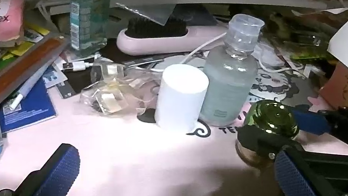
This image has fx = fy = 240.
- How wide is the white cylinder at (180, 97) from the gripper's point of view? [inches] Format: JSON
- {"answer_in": 1.5}
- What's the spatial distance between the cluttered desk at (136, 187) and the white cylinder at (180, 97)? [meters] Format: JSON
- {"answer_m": 0.078}
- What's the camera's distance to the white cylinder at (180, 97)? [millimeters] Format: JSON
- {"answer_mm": 185}
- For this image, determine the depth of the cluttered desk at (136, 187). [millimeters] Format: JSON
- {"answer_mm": 160}
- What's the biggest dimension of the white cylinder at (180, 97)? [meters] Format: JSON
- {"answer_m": 0.061}
